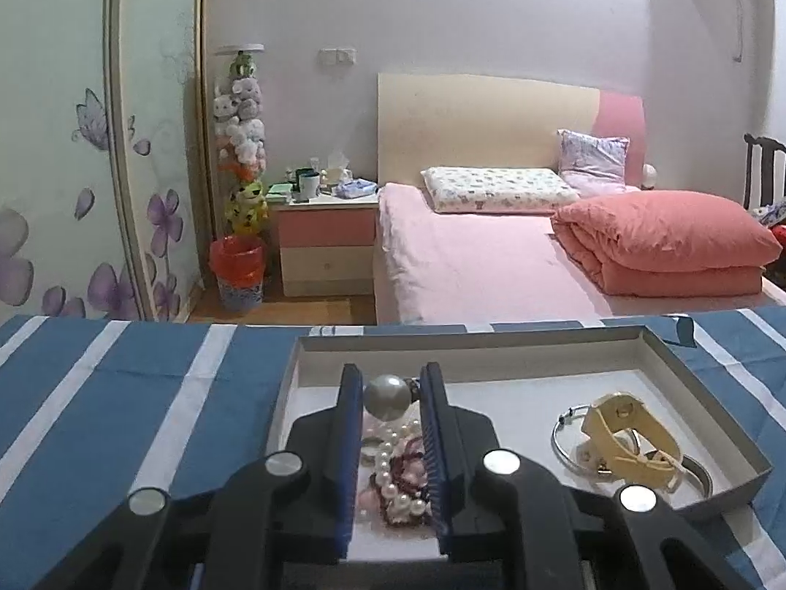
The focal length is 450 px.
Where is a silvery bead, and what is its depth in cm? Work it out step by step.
Position in the image: (390, 397)
Endpoints: (371, 414), (403, 378)
Apparent size = √((403 - 371)² + (414 - 378)²) = 48 px
Physical size ≈ 1.3 cm
Depth = focal length × physical size / apparent size = 450 × 1.3 / 48 = 12.2 cm
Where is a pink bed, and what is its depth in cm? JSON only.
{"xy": [465, 259], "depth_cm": 140.3}
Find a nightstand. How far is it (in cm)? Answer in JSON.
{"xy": [327, 246], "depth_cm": 199.1}
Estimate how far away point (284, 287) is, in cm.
206.2
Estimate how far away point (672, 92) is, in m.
2.142
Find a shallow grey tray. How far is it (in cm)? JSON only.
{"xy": [730, 428], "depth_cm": 24.8}
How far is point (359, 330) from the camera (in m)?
0.437
